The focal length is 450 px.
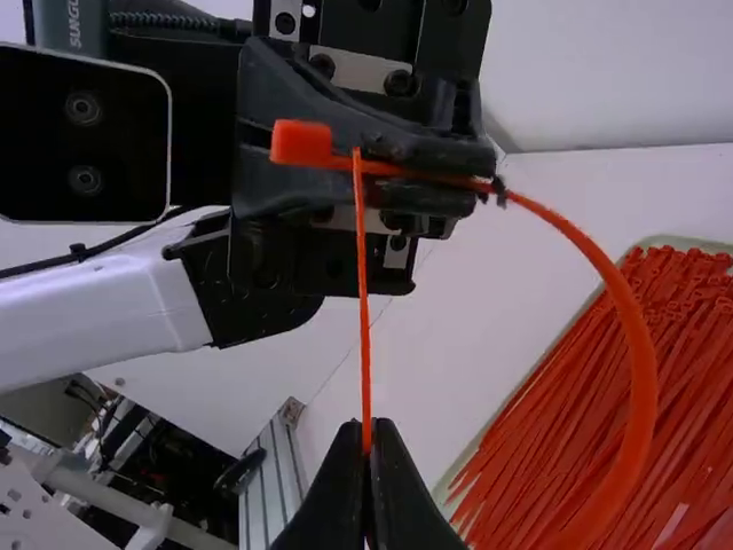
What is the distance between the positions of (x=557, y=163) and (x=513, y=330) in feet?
1.047

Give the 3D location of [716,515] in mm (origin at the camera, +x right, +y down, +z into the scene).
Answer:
(222, 150, 284)

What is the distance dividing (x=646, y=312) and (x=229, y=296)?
37.4cm

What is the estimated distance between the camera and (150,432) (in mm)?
1672

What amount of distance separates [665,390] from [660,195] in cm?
25.6

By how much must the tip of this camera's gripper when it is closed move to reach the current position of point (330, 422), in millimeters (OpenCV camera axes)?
(-64, 203, 658)

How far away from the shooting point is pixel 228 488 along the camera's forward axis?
769mm

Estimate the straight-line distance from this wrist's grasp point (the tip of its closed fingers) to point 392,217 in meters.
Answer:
0.065

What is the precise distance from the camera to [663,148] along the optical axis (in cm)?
54.7

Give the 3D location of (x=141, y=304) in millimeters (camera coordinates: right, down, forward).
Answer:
(-113, 12, 222)

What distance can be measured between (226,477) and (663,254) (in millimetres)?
729

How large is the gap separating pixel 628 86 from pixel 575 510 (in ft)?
1.589

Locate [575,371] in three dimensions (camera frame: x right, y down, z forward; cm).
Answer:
(20.0, 8.8, 43.2)

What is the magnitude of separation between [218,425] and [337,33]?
82.5cm

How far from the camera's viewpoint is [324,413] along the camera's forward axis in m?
0.786

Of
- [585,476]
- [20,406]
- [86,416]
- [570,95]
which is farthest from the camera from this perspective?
[86,416]

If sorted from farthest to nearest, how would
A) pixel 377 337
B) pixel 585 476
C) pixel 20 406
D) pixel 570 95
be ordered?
pixel 20 406 > pixel 377 337 > pixel 570 95 > pixel 585 476

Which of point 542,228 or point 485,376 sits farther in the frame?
point 542,228

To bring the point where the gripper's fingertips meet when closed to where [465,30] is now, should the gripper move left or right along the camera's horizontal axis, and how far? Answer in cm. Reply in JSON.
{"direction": "right", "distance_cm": 2.7}

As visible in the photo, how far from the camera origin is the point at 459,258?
0.756 meters

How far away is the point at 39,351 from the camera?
224 millimetres

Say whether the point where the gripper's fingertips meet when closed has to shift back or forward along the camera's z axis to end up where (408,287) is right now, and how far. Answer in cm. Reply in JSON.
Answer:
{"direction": "forward", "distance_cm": 7.2}

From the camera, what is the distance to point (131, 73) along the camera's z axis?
115 millimetres

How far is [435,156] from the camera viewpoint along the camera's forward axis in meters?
0.064

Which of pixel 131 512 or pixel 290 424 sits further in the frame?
pixel 131 512

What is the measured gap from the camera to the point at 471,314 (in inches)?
25.08

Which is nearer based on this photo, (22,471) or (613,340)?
(22,471)
